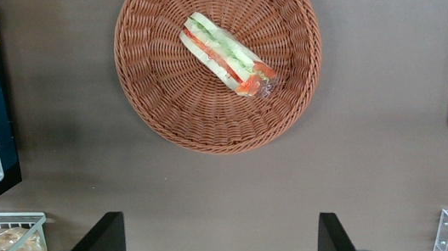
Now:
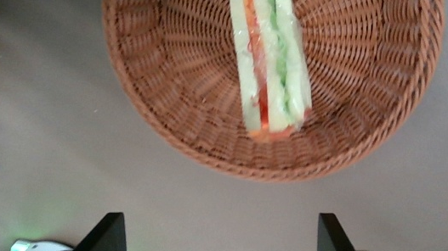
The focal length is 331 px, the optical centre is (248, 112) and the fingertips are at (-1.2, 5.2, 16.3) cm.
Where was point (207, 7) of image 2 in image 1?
[182, 64]
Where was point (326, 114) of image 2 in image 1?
[287, 70]
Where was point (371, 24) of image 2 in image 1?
[265, 5]
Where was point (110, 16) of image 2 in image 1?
[137, 104]
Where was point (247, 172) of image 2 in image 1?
[270, 133]
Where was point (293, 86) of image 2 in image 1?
[240, 55]
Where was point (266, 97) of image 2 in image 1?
[231, 69]
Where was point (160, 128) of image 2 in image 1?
[204, 147]
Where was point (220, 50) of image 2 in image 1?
[205, 81]
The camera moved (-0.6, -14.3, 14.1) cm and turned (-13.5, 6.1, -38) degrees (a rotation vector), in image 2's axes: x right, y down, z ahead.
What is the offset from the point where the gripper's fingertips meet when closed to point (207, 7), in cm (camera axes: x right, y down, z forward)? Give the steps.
In image 1: (182, 64)
Lens distortion: small
With the camera's turn undone = (182, 64) rotated by (13.5, -6.1, 38) degrees = (215, -63)
Parallax in y = -63 - 7 = -70 px
Pixels from centre = -63 - 112 = -175 px
Depth = (focal length * move down - pixels from centre * move ahead) / parallax = (331 * (-14.3) - (-175) * 14.1) / (-70) = (-4733.3 - (-2467.5)) / (-70) = -2265.8 / (-70) = 32.4 cm
Right of the camera = (x - centre x) * depth / focal length = (207 - 248) * 32.4 / 331 = -4.0 cm
Down from the camera = (y - centre y) * depth / focal length = (7 - 112) * 32.4 / 331 = -10.3 cm
From the fingertips = (right, down, depth) - fingertips = (-4.0, -10.3, 32.4) - (-1.2, 5.2, 16.3) = (-2.8, -15.5, 16.1) cm
Is that point where the fingertips would close? no
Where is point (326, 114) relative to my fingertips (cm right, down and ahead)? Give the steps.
In image 1: (287, 70)
Lens distortion: small
With the camera's turn undone = (287, 70) rotated by (13.5, -6.1, 38) degrees = (299, 17)
Parallax in y = 17 - 114 = -97 px
Pixels from centre = 17 - 112 = -95 px
Depth = (focal length * move down - pixels from centre * move ahead) / parallax = (331 * (-14.3) - (-95) * 14.1) / (-97) = (-4733.3 - (-1339.5)) / (-97) = -3393.8 / (-97) = 35.0 cm
Right of the camera = (x - centre x) * depth / focal length = (326 - 248) * 35.0 / 331 = 8.2 cm
Down from the camera = (y - centre y) * depth / focal length = (114 - 112) * 35.0 / 331 = 0.2 cm
From the fingertips = (right, down, depth) - fingertips = (8.2, 0.2, 35.0) - (-1.2, 5.2, 16.3) = (9.4, -5.0, 18.7) cm
Is that point where the fingertips would close? no
